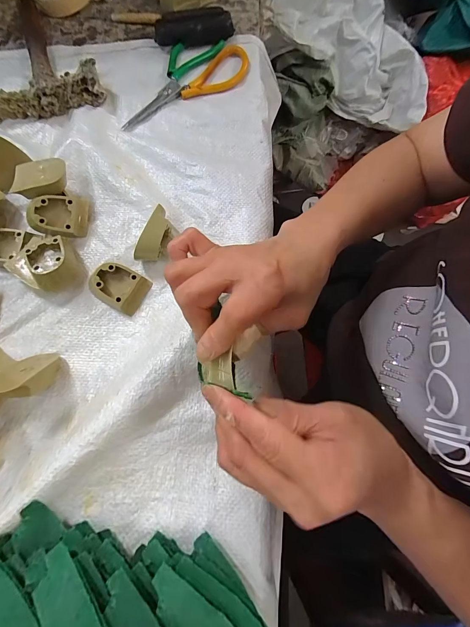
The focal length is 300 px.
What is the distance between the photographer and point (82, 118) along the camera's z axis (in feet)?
1.070

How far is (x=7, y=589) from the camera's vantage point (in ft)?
0.692

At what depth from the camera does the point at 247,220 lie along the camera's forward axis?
0.304 m

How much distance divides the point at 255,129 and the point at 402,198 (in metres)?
0.193

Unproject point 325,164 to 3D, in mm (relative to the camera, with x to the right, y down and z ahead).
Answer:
(303, -511, 973)

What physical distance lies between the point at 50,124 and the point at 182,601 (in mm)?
479

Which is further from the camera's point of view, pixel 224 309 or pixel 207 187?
pixel 207 187

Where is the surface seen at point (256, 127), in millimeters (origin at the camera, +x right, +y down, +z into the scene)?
(25, -233, 344)

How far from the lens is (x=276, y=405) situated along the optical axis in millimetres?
190

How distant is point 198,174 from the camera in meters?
0.316

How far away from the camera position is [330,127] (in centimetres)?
94.9

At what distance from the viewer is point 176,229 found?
311 millimetres

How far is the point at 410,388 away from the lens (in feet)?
0.871

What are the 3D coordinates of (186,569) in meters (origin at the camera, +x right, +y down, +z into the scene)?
(-0.035, 0.170, 0.232)

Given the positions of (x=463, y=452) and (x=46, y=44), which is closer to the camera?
(x=463, y=452)

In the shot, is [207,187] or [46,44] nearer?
[207,187]

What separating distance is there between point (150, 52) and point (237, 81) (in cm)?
13.7

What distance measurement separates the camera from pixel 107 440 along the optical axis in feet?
0.810

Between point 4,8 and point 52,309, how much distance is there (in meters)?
0.525

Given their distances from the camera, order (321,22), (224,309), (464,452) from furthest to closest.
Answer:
(321,22) → (464,452) → (224,309)

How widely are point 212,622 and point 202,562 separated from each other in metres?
0.028

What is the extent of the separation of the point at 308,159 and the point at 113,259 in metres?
0.868

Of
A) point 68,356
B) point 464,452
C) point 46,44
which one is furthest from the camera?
point 46,44
